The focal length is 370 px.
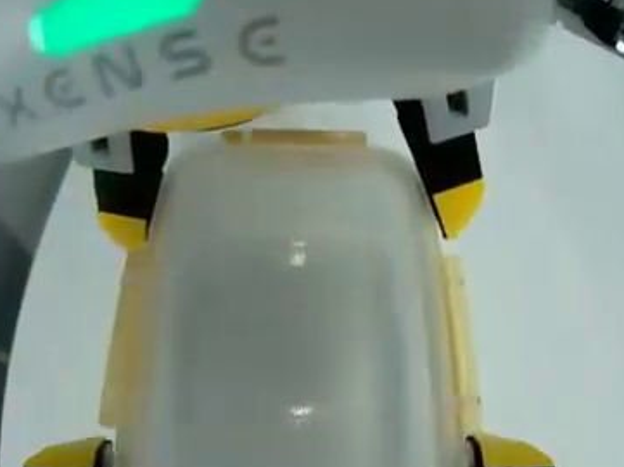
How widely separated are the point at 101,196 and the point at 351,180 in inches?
4.48

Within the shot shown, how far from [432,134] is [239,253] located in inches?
4.07

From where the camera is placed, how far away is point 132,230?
0.130 metres

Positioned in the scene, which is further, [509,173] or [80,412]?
[509,173]

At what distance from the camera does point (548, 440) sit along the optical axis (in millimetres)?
153

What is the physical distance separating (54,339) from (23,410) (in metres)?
0.049

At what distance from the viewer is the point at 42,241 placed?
203 mm

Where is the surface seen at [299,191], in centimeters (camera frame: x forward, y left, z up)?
(17.9, 0.6, 2.1)

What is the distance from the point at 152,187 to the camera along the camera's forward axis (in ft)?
0.403

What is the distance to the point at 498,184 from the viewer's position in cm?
25.1

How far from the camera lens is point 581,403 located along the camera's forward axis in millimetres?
164

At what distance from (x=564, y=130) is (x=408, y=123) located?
321 mm

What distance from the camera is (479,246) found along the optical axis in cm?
21.9

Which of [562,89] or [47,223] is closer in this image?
[47,223]

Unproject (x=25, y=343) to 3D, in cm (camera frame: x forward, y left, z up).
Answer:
(16.5, 17.4, -6.3)

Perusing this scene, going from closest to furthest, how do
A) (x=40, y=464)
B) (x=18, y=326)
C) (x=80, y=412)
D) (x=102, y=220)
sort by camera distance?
(x=40, y=464) → (x=102, y=220) → (x=80, y=412) → (x=18, y=326)

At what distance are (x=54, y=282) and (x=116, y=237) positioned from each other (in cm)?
10.4

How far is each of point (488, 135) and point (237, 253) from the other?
23.8 centimetres

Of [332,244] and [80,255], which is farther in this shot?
[80,255]

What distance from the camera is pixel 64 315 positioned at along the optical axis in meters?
0.177

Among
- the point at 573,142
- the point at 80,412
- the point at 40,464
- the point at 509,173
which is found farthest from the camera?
the point at 573,142

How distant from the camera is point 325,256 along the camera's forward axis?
0.168 meters

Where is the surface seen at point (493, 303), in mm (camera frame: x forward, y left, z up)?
(198, -110, -40)
